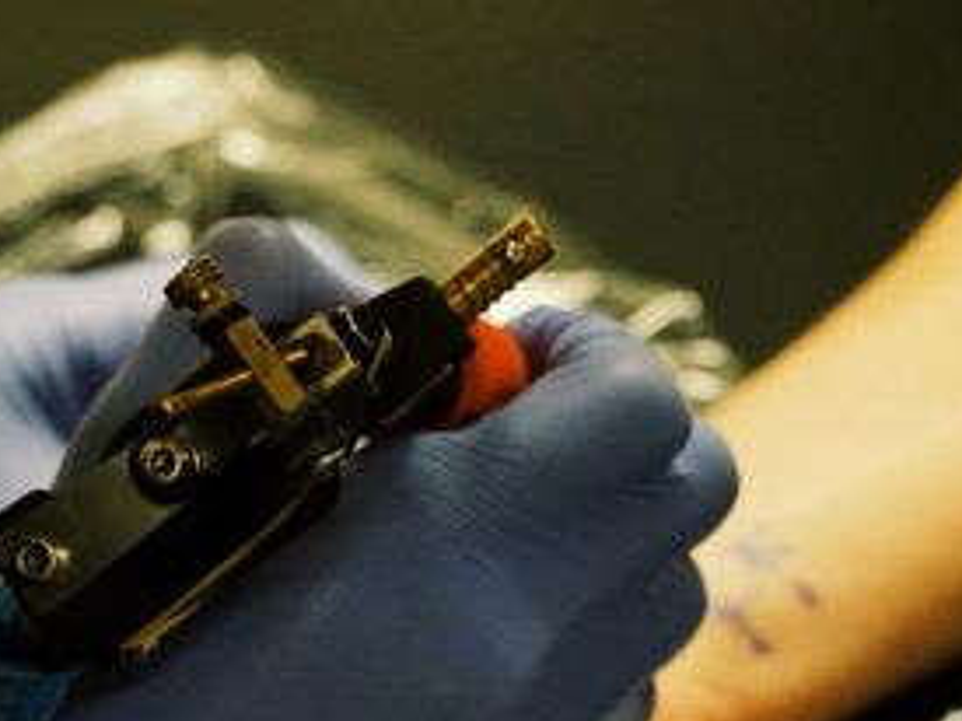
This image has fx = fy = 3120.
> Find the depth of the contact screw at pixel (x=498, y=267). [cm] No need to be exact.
39 centimeters
